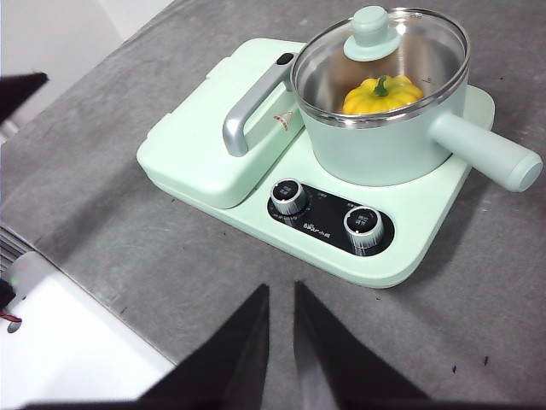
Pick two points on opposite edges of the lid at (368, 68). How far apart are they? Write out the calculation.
Physical size ≈ 15.3 cm
Opposite edges: (296, 94), (466, 35)
Apparent size = √((466 − 296)² + (94 − 35)²) = 180 px
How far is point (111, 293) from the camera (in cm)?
46.8
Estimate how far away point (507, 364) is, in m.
0.305
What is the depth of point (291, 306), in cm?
38.9
